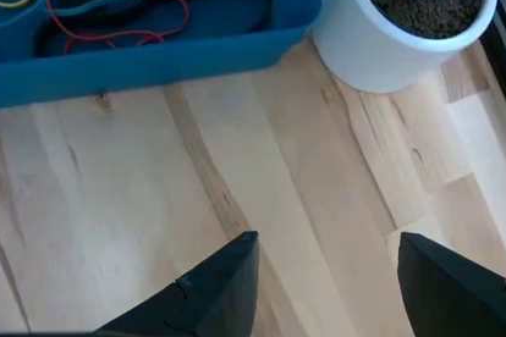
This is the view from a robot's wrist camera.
depth of the white plant pot at (x=375, y=56) ... 0.24 m
Up/down (gripper camera) from the tool axis to the white plant pot at (x=375, y=56) ... Up
